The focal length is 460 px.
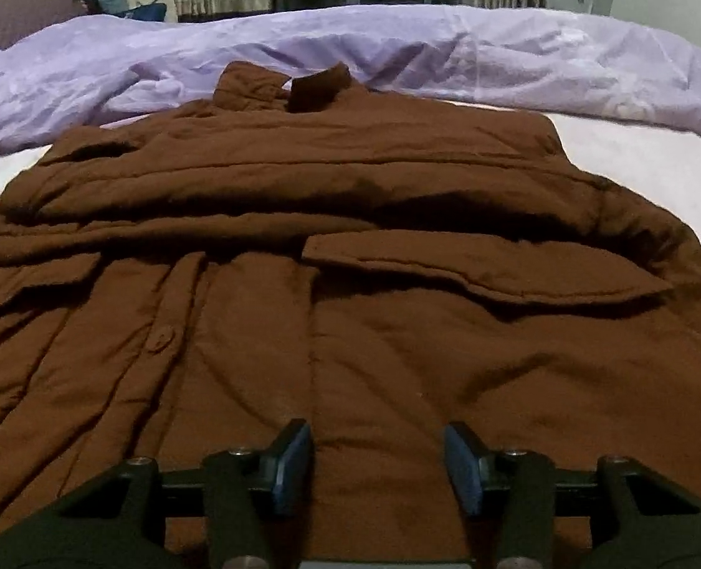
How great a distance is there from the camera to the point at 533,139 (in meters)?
0.318

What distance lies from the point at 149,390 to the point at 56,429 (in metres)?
0.041

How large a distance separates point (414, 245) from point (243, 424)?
111 mm

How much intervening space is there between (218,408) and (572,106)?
521 millimetres

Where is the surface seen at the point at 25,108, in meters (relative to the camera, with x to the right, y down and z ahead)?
(-0.497, -0.279, 0.549)

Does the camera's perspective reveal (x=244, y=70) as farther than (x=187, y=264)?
Yes

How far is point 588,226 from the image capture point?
0.215 m

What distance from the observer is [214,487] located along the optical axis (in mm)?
80

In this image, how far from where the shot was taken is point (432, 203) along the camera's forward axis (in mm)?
221

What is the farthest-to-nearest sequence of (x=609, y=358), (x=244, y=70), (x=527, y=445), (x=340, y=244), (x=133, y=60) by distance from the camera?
(x=133, y=60)
(x=244, y=70)
(x=340, y=244)
(x=609, y=358)
(x=527, y=445)

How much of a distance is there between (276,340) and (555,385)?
0.105m

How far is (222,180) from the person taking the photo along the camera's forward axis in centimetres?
24.0

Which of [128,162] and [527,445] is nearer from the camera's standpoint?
[527,445]

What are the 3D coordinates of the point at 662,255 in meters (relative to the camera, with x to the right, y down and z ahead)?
(0.163, -0.019, 0.206)

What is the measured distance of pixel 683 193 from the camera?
0.329 metres

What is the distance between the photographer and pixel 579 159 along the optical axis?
0.382 meters

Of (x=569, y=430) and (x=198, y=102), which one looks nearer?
(x=569, y=430)

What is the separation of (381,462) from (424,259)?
3.78 inches

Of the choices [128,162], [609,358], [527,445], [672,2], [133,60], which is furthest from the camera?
[672,2]

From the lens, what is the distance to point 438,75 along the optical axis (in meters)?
0.521

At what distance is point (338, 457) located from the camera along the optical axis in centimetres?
13.6

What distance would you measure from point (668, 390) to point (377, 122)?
22.7 cm

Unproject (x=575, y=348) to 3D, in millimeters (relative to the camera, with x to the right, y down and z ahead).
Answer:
(86, 23, 163)
